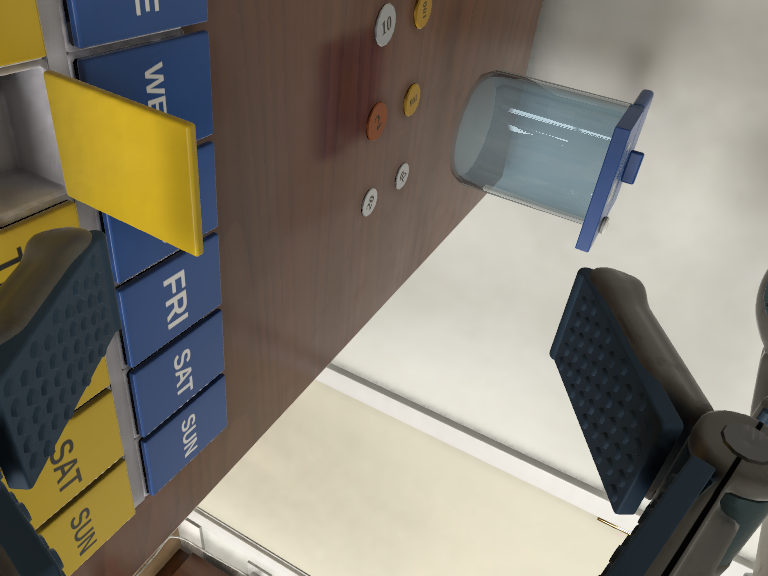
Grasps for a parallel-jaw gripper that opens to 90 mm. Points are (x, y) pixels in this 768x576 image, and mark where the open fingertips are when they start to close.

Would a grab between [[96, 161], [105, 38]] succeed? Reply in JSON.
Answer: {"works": false, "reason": "finger_hits_object"}

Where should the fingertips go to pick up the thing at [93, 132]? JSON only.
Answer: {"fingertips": [[81, 27], [131, 262]]}

